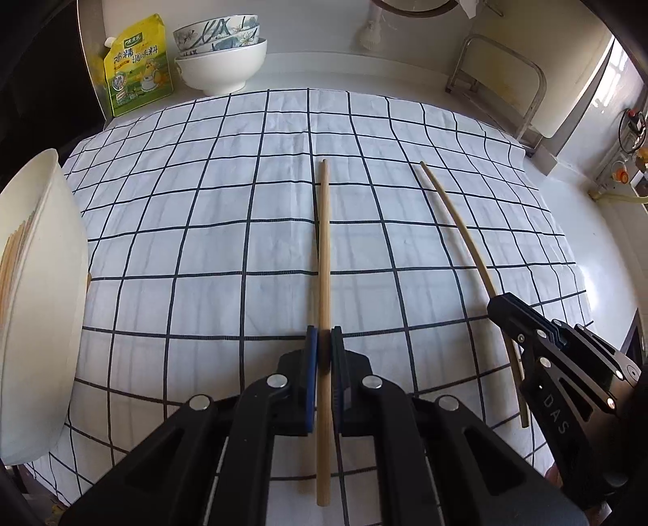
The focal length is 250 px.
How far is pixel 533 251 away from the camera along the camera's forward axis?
0.591ft

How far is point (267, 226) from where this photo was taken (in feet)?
0.524

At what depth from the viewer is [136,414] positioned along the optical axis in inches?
3.71

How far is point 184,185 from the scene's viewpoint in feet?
0.570

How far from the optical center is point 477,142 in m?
0.250

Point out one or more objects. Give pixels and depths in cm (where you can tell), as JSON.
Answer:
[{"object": "white container", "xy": [45, 304]}, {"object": "metal rack", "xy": [502, 81]}, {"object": "white checked cloth", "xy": [203, 243], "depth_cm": 15.0}, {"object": "yellow seasoning pouch", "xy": [136, 65]}]

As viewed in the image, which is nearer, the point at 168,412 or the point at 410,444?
the point at 410,444

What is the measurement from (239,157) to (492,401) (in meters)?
0.271

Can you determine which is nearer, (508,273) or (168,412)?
(168,412)

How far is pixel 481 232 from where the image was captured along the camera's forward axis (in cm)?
18.3

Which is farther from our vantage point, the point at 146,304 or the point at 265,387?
the point at 146,304

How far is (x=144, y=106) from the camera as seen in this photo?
26.6cm

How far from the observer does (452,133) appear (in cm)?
24.9

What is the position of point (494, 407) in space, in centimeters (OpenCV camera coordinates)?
(11.2, 8.9, 11.5)

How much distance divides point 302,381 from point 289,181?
149 millimetres

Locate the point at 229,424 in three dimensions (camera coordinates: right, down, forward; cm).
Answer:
(-3.0, 4.9, 6.4)

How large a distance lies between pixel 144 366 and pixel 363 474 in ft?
0.445

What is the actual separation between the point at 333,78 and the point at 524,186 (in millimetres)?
338
